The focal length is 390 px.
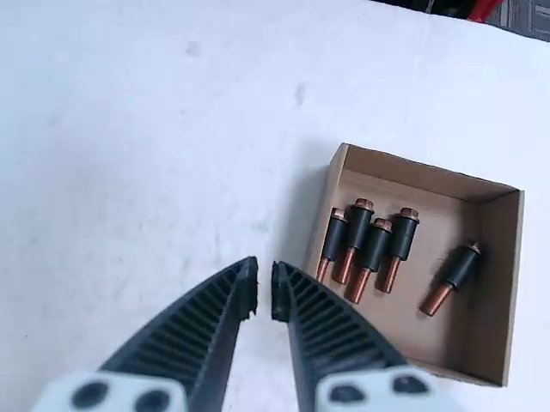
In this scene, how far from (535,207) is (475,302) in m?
0.10

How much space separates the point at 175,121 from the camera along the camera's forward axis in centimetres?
33.9

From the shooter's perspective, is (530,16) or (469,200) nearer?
(469,200)

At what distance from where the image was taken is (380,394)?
7.5 cm

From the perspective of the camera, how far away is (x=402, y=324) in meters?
0.31

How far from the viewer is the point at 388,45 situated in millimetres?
359

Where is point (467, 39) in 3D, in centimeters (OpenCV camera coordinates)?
(17.1, -15.6, 36.4)

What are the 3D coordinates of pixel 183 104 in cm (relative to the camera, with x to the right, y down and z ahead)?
(-8.8, -9.0, 34.2)

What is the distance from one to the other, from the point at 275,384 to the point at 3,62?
0.37 meters

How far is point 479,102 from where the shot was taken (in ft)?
1.16

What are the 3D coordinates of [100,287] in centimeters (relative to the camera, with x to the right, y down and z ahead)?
(-14.6, 6.5, 31.1)

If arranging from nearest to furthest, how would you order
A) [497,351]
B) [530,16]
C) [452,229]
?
[497,351] < [452,229] < [530,16]

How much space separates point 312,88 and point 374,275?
17.3cm

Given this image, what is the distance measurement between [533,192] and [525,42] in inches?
5.74

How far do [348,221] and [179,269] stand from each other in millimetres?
143

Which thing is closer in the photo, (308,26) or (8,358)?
(8,358)

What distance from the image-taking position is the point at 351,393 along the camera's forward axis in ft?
0.25

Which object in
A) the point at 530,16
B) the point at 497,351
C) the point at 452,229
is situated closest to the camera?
the point at 497,351

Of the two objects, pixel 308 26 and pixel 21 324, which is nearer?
pixel 21 324

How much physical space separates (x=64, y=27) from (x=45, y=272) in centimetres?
22.0

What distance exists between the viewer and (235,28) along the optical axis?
35.7cm

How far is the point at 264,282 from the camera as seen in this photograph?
31.7 cm

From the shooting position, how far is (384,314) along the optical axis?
1.027 ft
